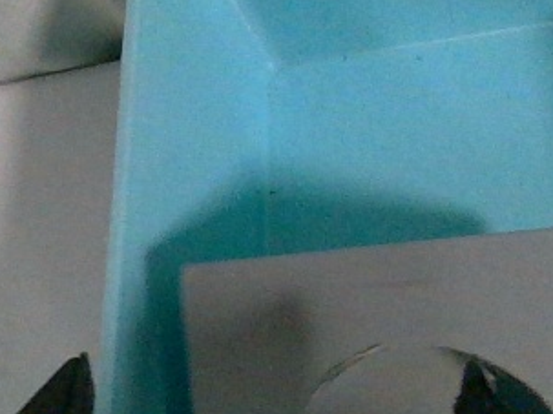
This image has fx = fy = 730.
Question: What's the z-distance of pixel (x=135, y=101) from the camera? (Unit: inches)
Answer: 6.7 inches

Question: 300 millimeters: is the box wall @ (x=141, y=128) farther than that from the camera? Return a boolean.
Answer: False

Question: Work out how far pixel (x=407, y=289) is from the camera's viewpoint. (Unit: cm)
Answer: 15.6 centimeters

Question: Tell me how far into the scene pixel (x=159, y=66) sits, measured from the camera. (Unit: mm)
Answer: 183 millimeters

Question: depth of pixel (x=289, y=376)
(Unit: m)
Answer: 0.156 meters

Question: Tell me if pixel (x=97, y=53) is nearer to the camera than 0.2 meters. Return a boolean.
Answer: False

